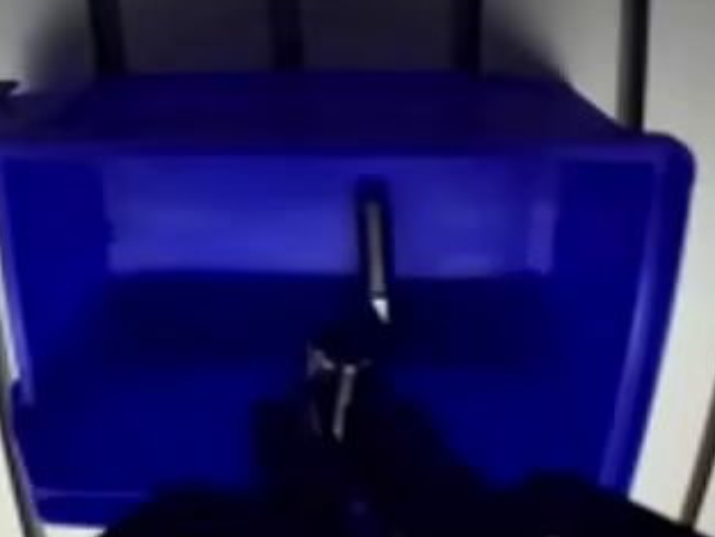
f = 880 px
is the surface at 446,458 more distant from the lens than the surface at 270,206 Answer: No
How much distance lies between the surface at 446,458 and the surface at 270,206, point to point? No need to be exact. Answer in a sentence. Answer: It's about 5 inches.
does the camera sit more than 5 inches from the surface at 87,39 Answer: Yes
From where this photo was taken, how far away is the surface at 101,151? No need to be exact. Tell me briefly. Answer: 7 inches.
